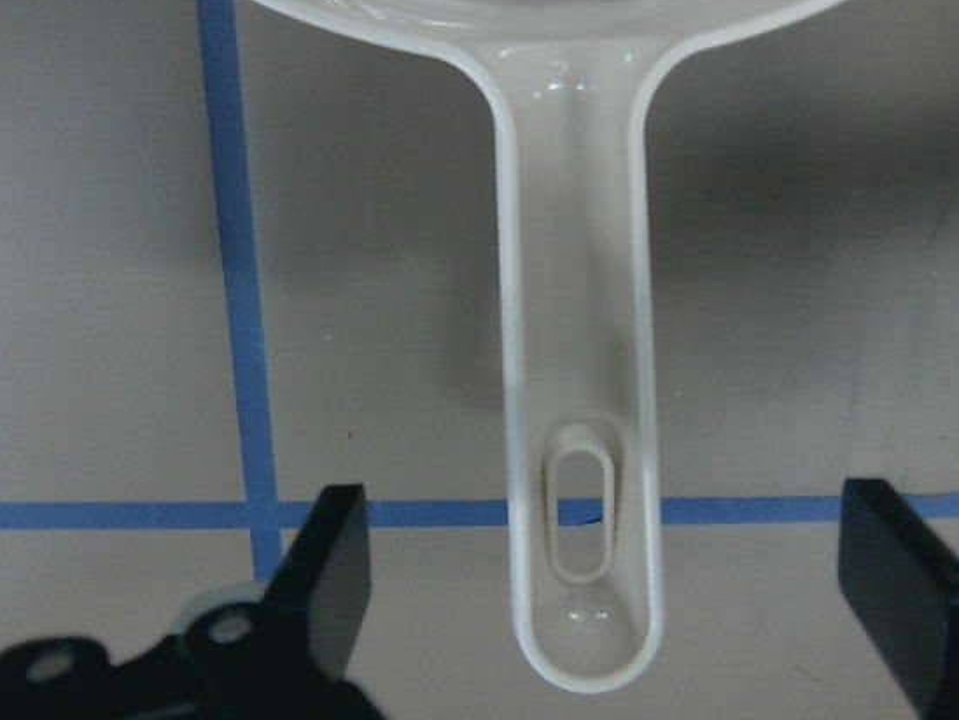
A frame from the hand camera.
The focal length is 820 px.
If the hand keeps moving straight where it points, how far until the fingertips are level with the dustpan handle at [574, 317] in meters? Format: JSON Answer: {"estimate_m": 0.016}
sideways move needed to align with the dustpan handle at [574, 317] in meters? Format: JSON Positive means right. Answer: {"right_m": -0.006}
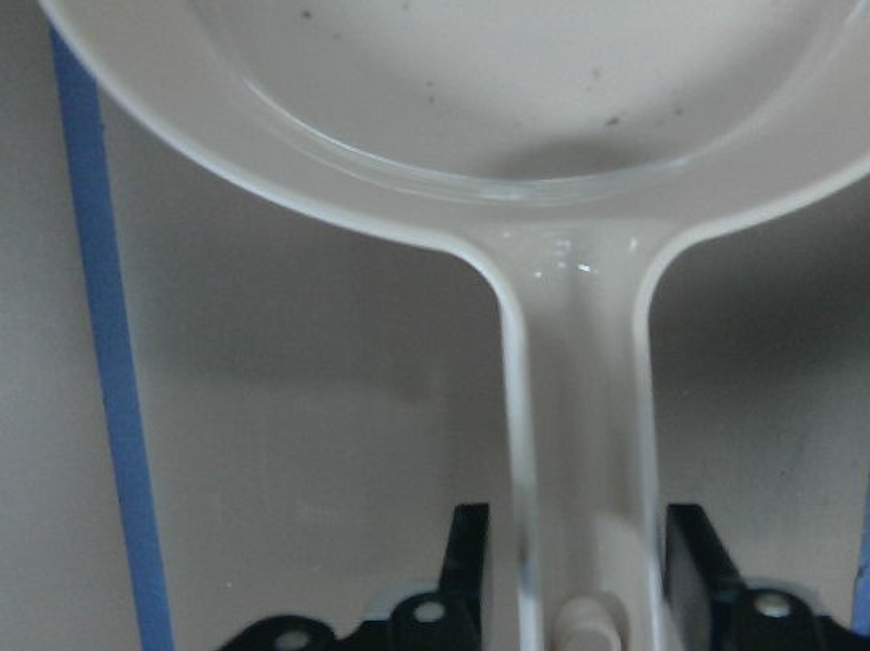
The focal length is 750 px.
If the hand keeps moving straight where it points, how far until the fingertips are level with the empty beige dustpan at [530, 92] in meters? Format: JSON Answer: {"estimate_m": 0.067}
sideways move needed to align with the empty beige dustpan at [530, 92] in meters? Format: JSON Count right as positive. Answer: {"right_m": -0.012}
